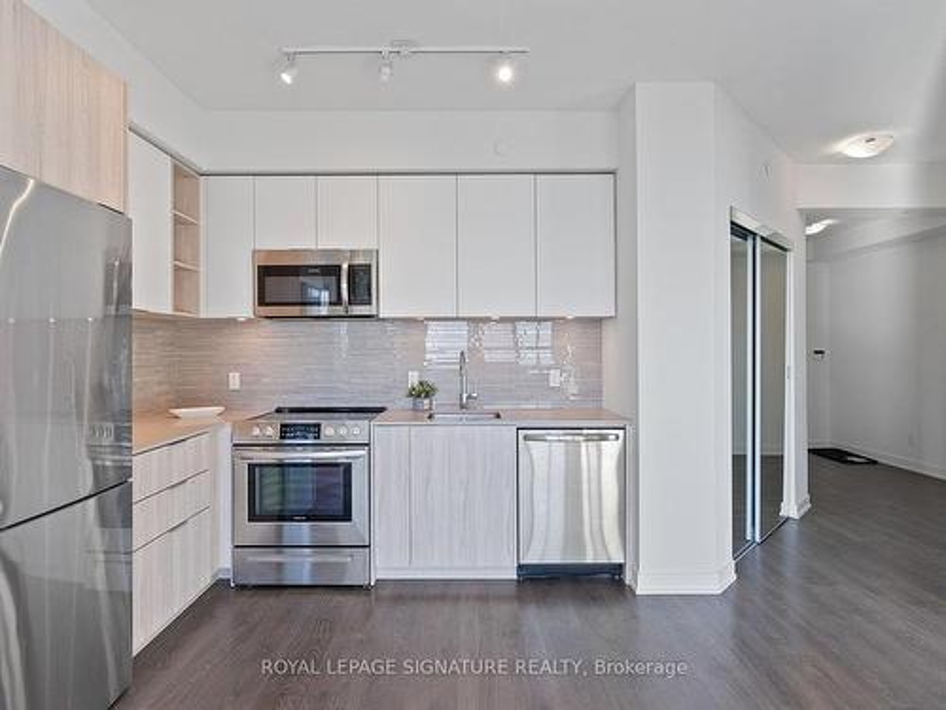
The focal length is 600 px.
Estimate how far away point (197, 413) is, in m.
3.55
